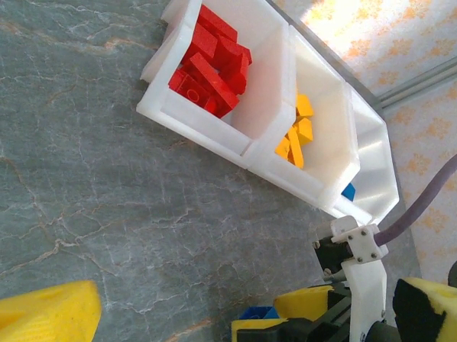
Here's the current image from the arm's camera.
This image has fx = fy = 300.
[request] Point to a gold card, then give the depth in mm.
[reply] I can't see the gold card here.
